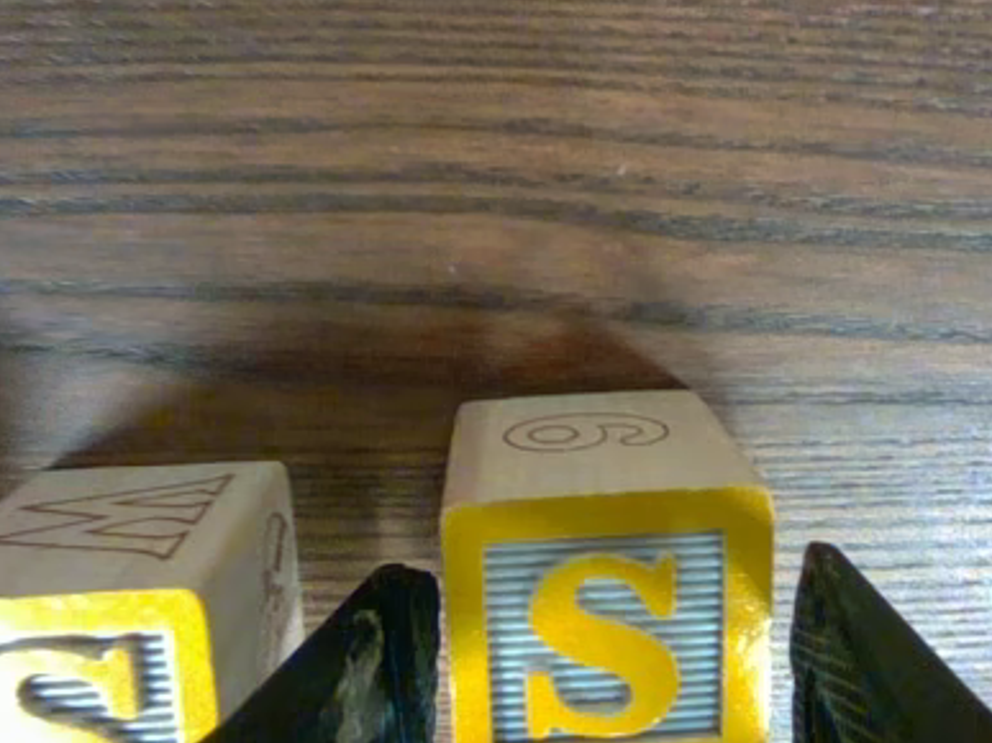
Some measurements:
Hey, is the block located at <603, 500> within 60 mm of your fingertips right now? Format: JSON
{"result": true}

